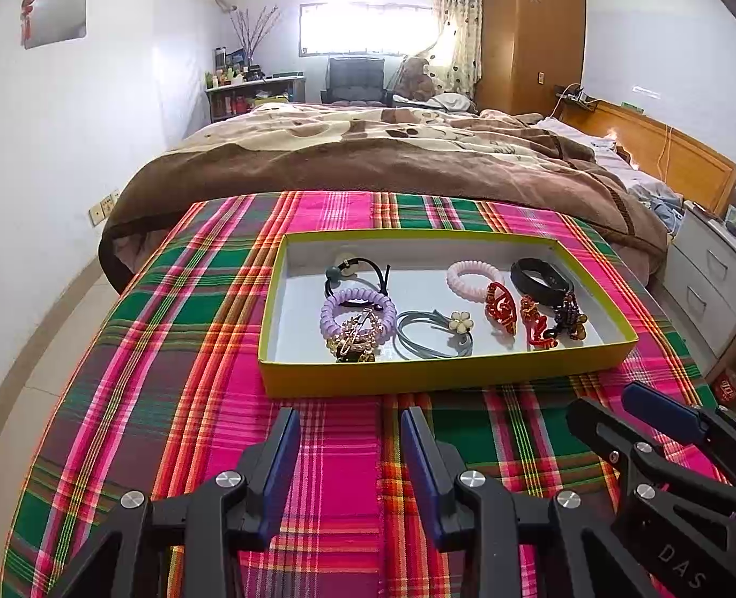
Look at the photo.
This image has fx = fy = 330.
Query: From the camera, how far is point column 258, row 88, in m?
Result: ~2.195 meters.
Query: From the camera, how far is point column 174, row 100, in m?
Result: ~1.627 meters.
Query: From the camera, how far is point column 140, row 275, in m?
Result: ~0.289 meters.
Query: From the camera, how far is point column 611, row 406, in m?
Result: ~0.186 meters.
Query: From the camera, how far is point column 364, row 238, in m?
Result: ~0.293 meters.
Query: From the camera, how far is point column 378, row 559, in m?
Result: ~0.118 meters.
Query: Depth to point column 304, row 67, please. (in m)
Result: ~2.325 meters.
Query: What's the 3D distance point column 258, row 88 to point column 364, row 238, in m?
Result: ~2.689 meters.
